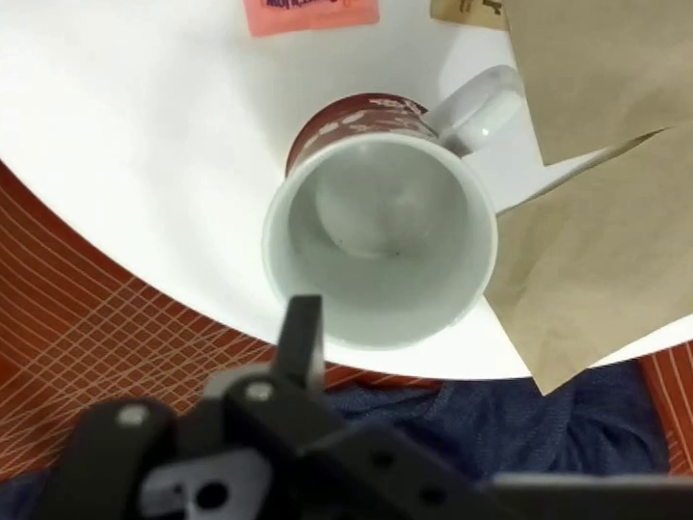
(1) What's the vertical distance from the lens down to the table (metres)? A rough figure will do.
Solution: roughly 0.35 meters
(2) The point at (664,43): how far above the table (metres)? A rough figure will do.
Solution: roughly 0.00 meters
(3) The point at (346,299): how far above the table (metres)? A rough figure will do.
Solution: roughly 0.04 meters
